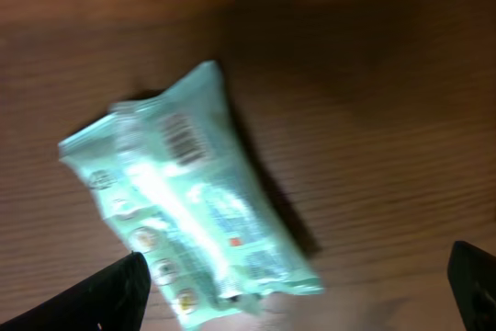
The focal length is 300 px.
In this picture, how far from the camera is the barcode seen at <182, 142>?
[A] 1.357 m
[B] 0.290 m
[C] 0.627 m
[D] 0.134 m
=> D
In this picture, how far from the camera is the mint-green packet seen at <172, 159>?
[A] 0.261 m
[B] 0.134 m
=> B
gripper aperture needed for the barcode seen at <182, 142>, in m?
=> 0.014 m
